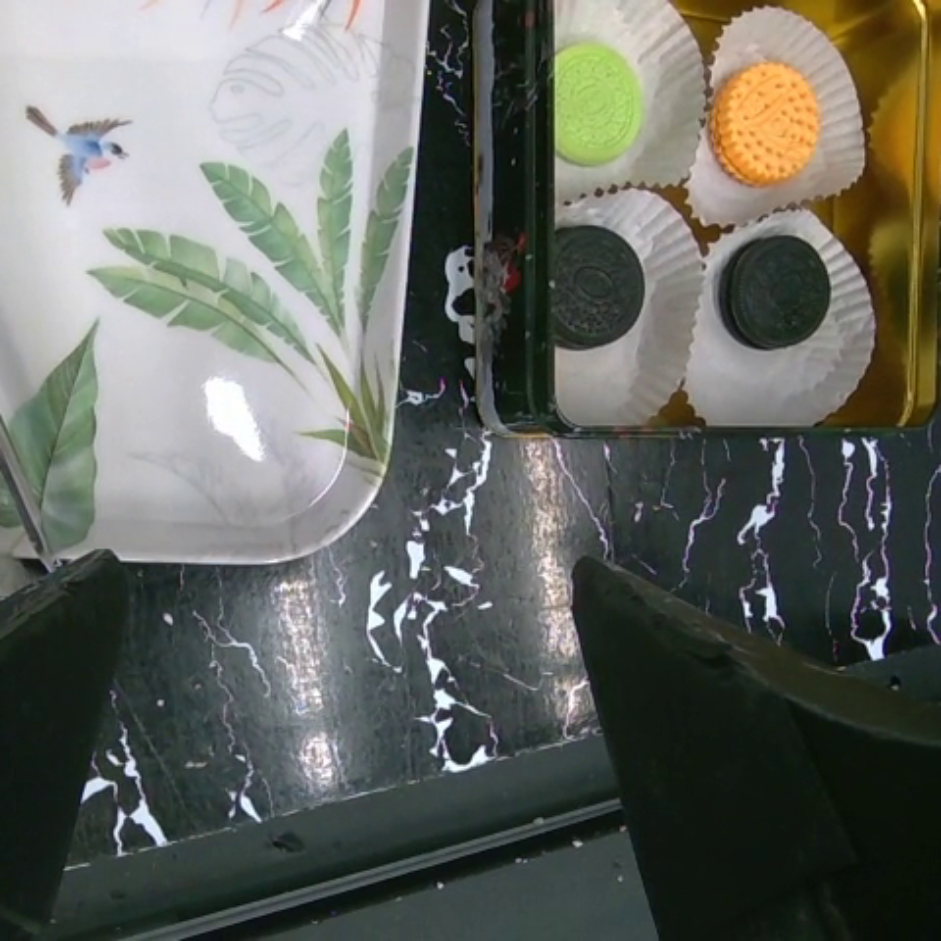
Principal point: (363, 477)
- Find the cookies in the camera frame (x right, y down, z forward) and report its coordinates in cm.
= (16.8, -7.6, 30.7)
